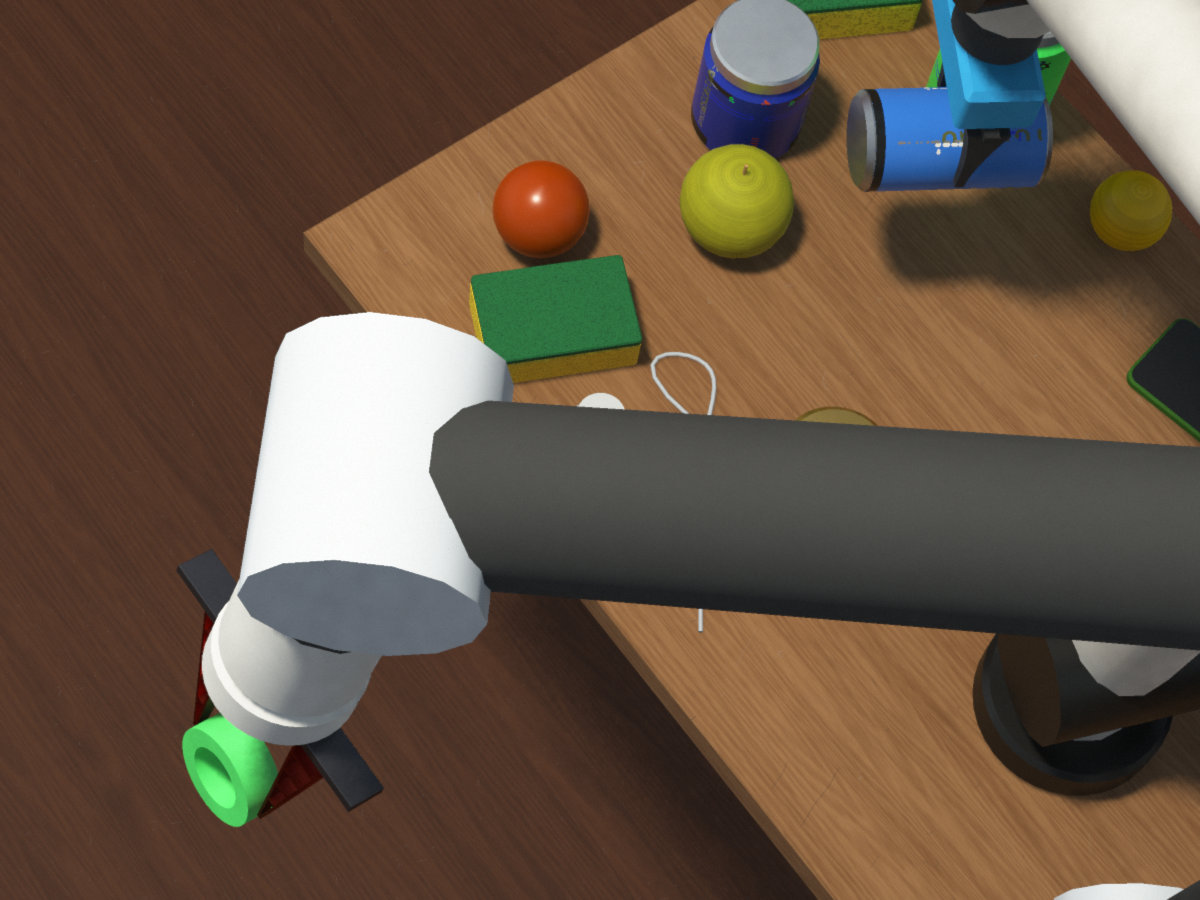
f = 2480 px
Does the ball seen at (x=1131, y=210) measure wider than 0.041 meters across?
[A] No [B] Yes
=> [B] Yes
If you stretched a string from the can seen at (x=931, y=144) straight to the roll of tape seen at (x=228, y=769), how long would it be?
[A] 1.24 meters [B] 0.20 meters [C] 0.67 meters [D] 0.36 meters
=> [C] 0.67 meters
Which object has the greater depth, the roll of tape seen at (x=228, y=769) or the can seen at (x=931, y=144)?
[A] the roll of tape [B] the can
=> [B] the can
